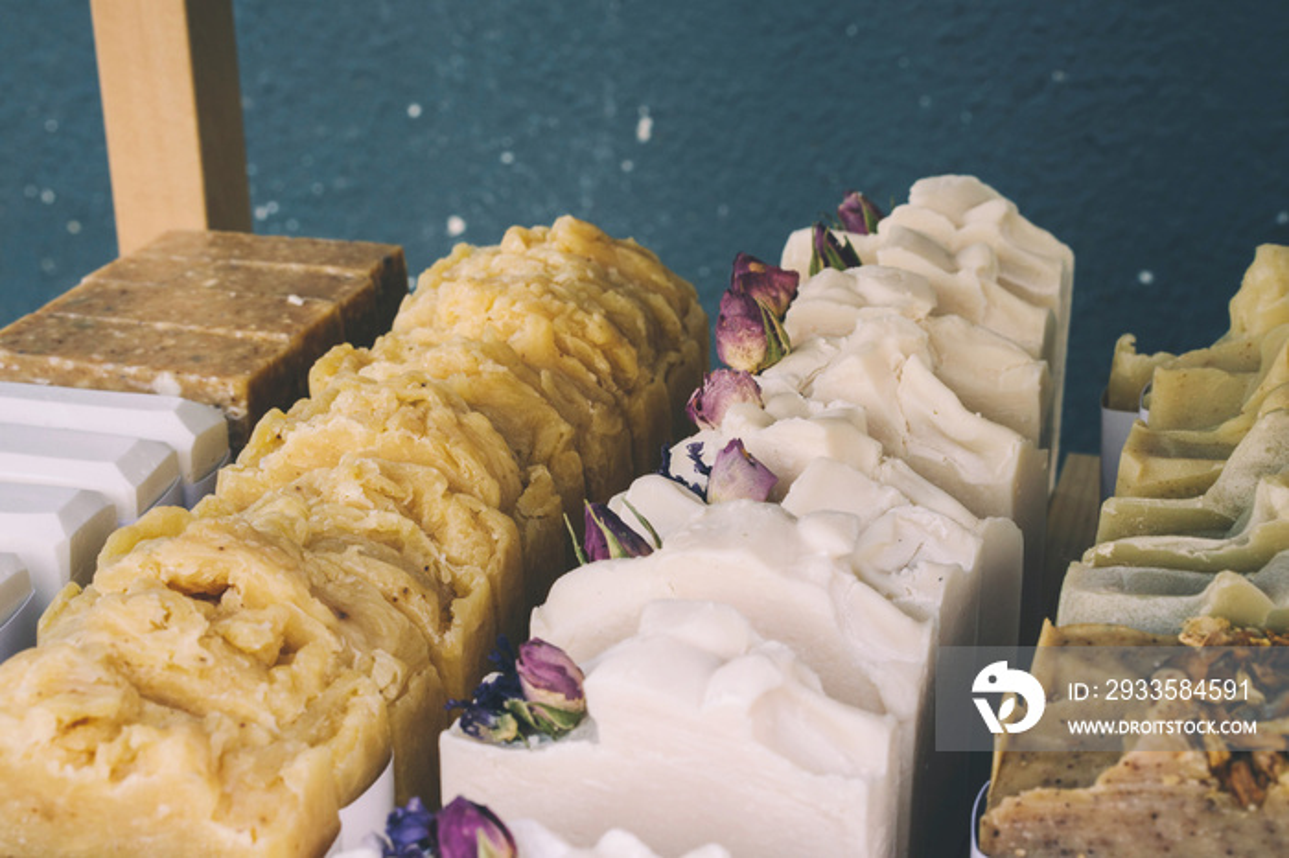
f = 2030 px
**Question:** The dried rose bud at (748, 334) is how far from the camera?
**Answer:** 45.6 cm.

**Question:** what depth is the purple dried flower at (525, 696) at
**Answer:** 34.6 cm.

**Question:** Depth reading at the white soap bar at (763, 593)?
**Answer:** 35.8 cm.

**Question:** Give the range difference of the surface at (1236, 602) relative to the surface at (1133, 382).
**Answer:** -16.2 cm.

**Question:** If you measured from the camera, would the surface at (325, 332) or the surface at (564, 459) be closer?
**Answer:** The surface at (564, 459).

